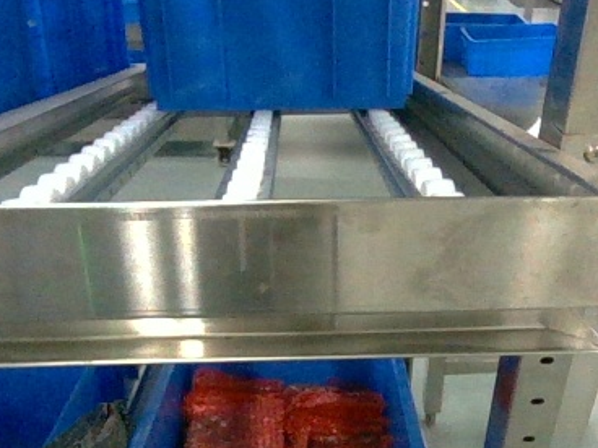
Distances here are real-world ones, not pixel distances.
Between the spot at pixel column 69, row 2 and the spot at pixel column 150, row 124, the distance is 26.8 cm.
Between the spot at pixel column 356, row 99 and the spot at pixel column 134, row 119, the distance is 27.1 cm.
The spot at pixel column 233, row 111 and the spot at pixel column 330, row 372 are 44.8 cm apart.
